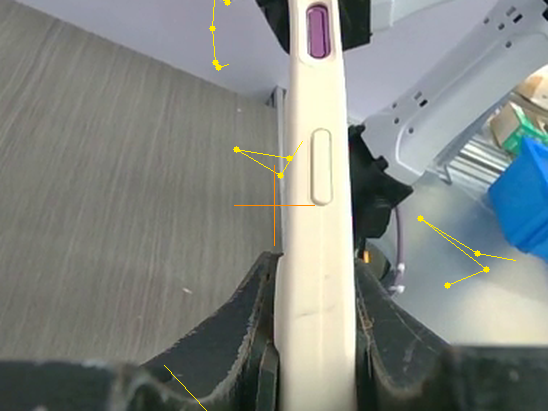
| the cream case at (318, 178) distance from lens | 10 cm. |
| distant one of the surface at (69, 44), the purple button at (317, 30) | The surface at (69, 44). |
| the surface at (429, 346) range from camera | 8 cm. |
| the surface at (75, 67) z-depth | 66 cm. |
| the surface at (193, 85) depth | 75 cm. |
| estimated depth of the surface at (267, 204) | 65 cm. |
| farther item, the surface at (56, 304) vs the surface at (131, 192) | The surface at (131, 192). |
